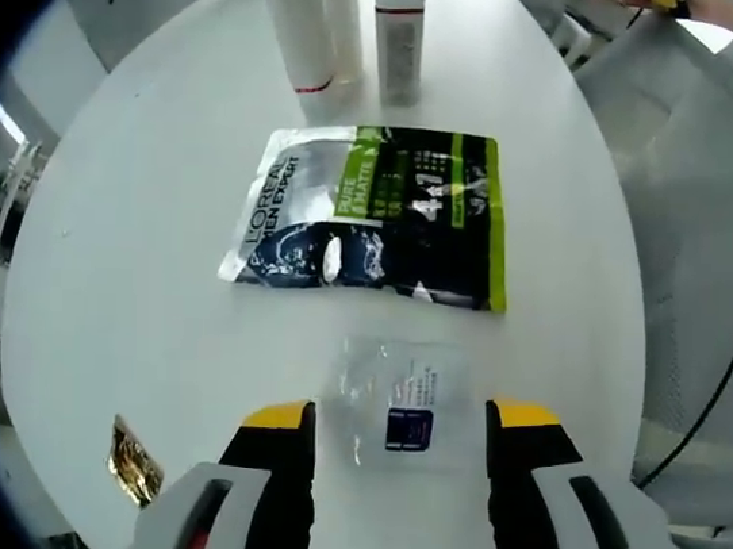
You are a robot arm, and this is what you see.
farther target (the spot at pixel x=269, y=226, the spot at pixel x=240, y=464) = spot at pixel x=269, y=226
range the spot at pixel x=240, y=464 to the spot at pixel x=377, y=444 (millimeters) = 78
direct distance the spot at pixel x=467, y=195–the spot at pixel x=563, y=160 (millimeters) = 95
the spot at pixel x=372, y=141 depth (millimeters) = 172
